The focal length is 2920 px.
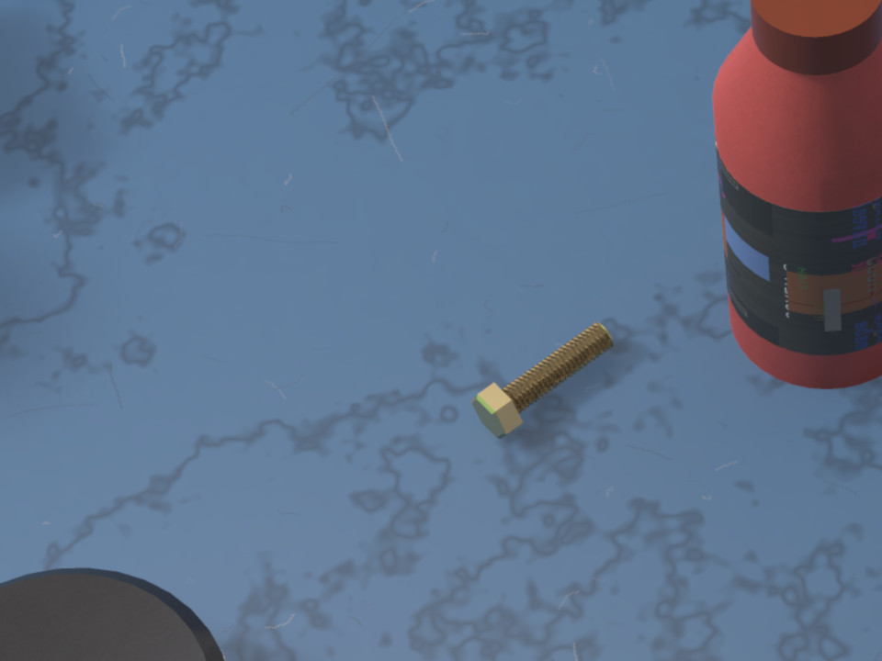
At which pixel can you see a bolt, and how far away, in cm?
(538,380), 73.9 cm

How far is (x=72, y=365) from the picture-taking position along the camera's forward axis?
77.1 cm

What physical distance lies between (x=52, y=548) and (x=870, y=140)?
0.759ft

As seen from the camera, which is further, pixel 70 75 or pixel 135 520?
pixel 70 75

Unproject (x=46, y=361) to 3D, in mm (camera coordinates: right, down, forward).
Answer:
(-105, 8, 773)

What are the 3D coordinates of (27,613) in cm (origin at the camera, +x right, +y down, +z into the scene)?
(-9.7, 6.7, 68.7)

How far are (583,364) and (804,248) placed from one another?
0.079 meters

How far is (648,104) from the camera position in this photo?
0.799 metres

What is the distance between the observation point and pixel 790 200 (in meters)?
0.677

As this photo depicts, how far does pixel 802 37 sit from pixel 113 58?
10.11 inches

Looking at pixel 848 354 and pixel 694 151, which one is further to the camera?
pixel 694 151

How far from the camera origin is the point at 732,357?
0.746 meters

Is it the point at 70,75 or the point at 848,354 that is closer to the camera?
the point at 848,354

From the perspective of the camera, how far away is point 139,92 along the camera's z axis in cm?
82.5

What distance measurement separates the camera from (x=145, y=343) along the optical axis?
773mm

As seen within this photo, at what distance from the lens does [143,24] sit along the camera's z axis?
84.0 cm

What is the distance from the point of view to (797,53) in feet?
2.131

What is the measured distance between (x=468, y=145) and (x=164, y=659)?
0.191 m
